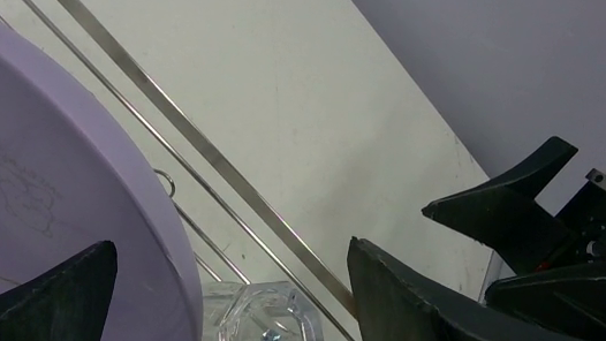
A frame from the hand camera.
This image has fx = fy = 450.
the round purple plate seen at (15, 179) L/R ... left
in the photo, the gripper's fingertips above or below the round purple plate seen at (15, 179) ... below
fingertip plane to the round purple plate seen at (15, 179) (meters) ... 0.041
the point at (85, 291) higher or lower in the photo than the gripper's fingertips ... lower
